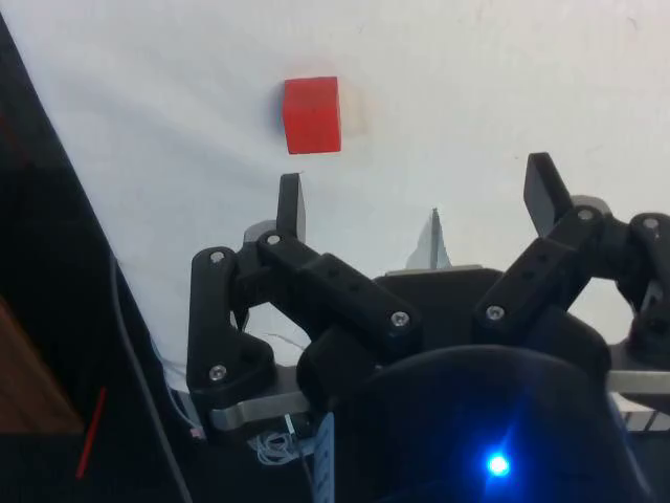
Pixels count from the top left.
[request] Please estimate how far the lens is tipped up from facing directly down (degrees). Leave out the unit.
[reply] 45
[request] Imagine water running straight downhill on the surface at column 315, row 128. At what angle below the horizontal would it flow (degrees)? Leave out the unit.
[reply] 2
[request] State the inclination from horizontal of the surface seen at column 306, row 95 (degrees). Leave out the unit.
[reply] 89
